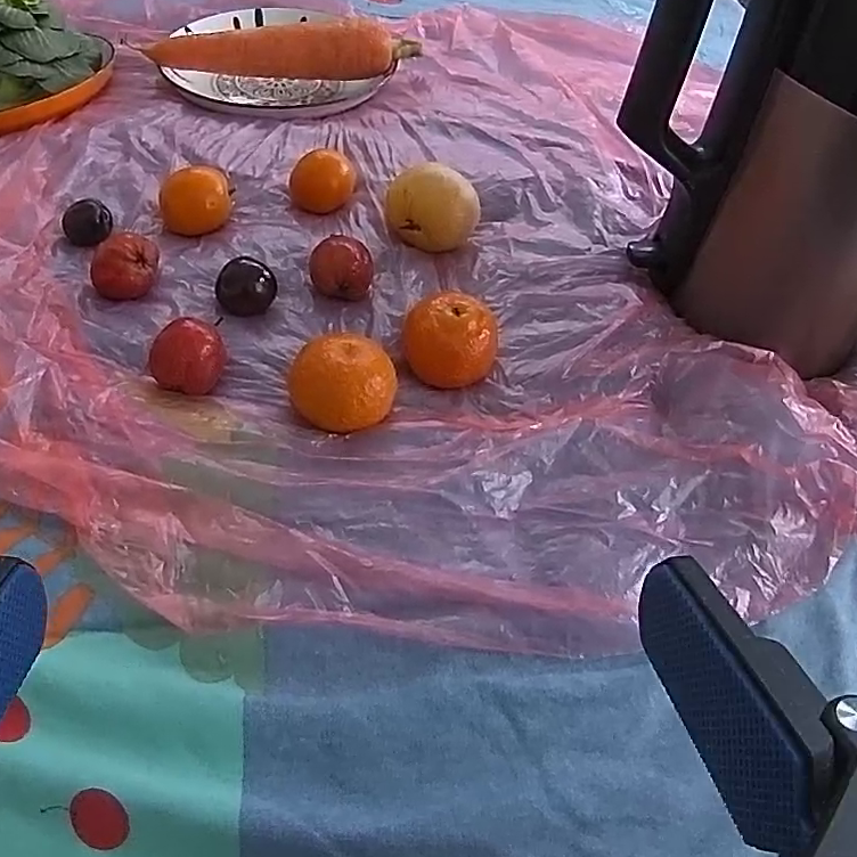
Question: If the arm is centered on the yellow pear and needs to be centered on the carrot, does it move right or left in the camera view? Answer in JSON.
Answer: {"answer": "left"}

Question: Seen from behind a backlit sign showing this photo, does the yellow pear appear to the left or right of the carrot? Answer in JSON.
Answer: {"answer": "left"}

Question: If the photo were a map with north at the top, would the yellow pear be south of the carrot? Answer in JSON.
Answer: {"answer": "yes"}

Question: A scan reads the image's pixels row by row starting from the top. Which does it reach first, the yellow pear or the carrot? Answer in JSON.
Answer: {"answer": "the carrot"}

